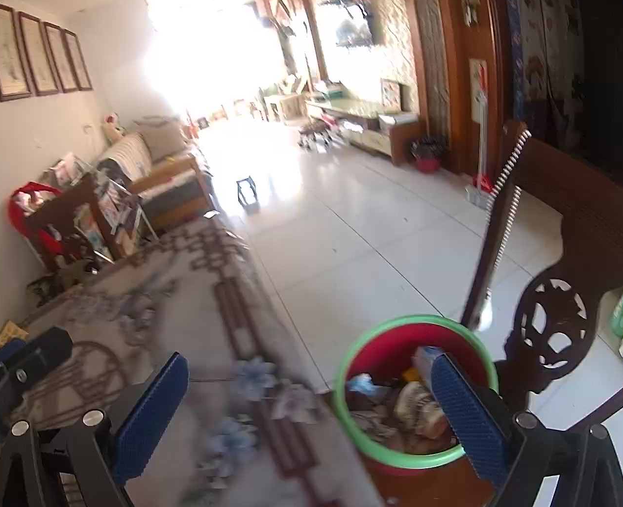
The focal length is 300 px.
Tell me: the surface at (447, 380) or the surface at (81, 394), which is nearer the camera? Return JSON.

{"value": "surface at (447, 380)"}

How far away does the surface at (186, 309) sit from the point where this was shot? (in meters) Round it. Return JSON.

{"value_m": 0.48}

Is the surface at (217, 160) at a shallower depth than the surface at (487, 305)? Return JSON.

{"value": false}

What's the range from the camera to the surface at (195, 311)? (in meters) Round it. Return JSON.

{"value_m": 0.47}

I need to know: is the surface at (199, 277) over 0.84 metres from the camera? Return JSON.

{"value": false}

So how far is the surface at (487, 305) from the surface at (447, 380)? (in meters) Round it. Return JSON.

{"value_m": 0.59}

